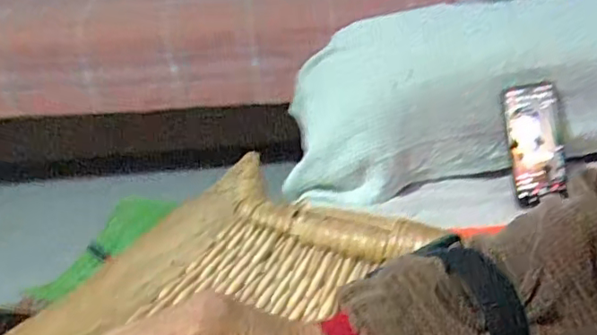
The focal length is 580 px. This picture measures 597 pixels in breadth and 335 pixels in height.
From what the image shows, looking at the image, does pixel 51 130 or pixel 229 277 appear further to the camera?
pixel 51 130

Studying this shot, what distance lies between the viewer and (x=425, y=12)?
948 mm

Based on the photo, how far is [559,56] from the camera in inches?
31.63

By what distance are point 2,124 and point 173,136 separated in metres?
0.466

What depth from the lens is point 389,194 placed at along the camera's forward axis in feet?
2.681

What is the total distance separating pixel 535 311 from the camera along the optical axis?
30.2cm

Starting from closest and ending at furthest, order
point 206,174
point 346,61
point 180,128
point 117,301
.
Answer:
1. point 117,301
2. point 346,61
3. point 180,128
4. point 206,174

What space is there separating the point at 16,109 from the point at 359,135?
116.5 cm

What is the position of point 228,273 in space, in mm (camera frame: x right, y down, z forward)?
(-61, 92, 507)

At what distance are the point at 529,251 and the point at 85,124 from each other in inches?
61.66

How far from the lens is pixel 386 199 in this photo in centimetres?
82.4

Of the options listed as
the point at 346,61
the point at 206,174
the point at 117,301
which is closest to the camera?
the point at 117,301

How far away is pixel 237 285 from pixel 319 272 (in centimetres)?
7.2

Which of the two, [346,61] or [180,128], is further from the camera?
[180,128]

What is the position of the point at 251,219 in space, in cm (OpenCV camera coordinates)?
(-4.3, 4.7, 53.1)

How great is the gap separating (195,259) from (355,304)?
0.255 metres

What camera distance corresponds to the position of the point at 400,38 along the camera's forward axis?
0.908 metres

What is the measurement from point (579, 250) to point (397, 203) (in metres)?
0.517

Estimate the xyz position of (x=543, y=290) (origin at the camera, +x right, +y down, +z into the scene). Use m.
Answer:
(0.127, 0.064, 0.303)

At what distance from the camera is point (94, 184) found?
1.858m

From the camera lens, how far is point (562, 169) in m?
0.802

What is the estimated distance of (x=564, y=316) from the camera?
302 millimetres

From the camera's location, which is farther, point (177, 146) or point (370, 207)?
point (177, 146)
